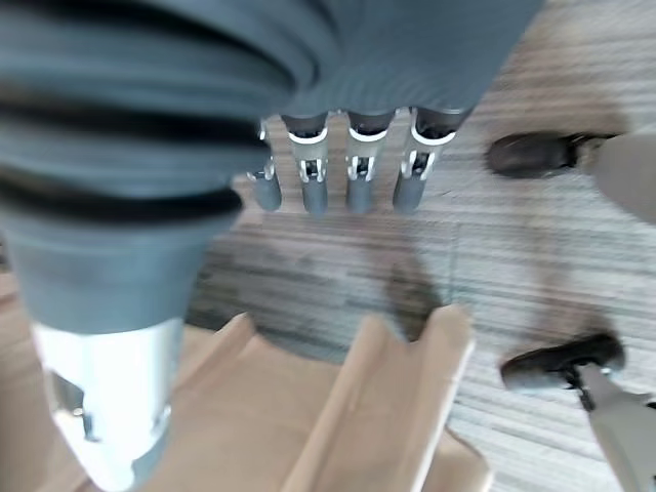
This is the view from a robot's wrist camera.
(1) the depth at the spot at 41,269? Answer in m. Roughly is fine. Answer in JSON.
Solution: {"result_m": 0.06}
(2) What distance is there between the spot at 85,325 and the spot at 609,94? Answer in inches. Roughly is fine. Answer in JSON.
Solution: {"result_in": 25}
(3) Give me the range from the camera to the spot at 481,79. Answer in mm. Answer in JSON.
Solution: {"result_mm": 80}
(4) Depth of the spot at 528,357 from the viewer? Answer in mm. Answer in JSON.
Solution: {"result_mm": 549}
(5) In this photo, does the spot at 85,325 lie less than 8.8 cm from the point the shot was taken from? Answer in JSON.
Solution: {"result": true}
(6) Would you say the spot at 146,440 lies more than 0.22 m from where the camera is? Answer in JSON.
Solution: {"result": false}
